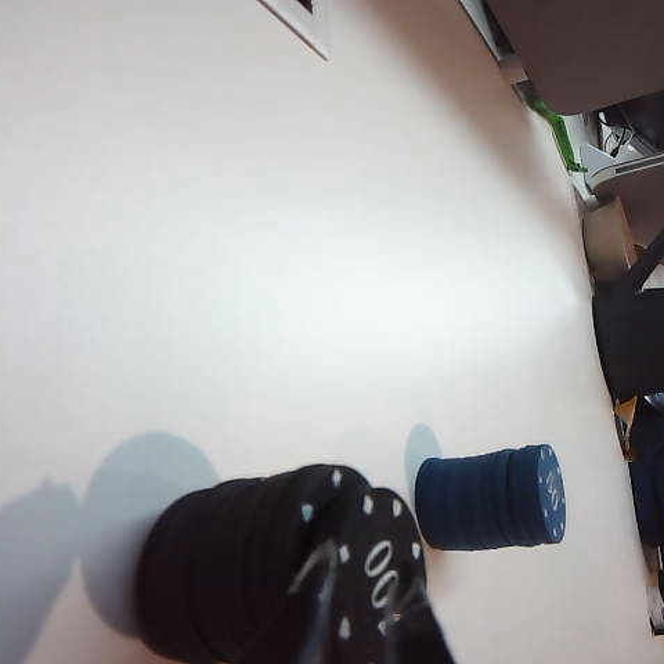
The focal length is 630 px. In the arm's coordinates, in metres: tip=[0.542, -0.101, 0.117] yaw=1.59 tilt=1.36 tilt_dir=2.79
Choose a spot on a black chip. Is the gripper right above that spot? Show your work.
Black chip: at (368, 534)
Spot straight below the gripper: (71, 624)
Gap right in the image ≈ 0.020 m
Gap up in the image ≈ 0.016 m
Image right, in the arm's axes = (cos(yaw), sin(yaw)) = (cos(1.59), sin(1.59)) = (-0.019, 1.000)
Image up, in the arm's axes = (-sin(yaw), cos(yaw)) = (-1.000, -0.019)
Move = gap right × image right + gap up × image up = 0.020 × (-0.019, 1.000) + 0.016 × (-1.000, -0.019) = (-0.016, 0.020) m
Target = tip + move = (0.542, -0.101) + (-0.016, 0.020) = (0.526, -0.081) m
Length of the move = √((-0.016)² + 0.020²) = 0.026 m
Lined up (within 0.02 m)? 0.026 ≥ 0.02, so no
